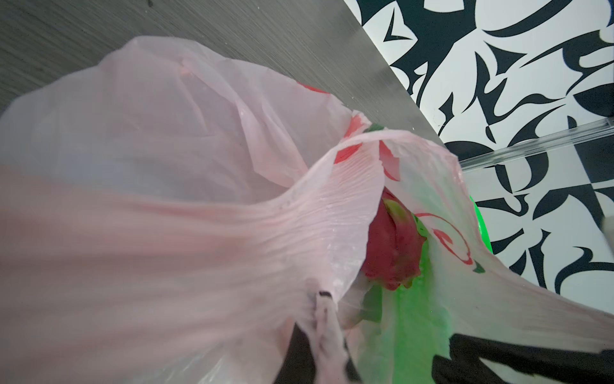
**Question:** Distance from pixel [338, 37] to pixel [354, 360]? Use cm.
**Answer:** About 45.6 cm apart.

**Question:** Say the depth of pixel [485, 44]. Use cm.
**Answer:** I'd estimate 51.6 cm.

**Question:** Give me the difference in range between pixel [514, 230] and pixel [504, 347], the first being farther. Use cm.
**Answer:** Roughly 56.6 cm.

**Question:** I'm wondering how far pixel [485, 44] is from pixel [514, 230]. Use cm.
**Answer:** My estimate is 53.6 cm.

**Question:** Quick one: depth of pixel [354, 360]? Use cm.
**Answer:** Estimated at 20.7 cm.

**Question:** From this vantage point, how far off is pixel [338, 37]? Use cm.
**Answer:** It's about 39.6 cm away.

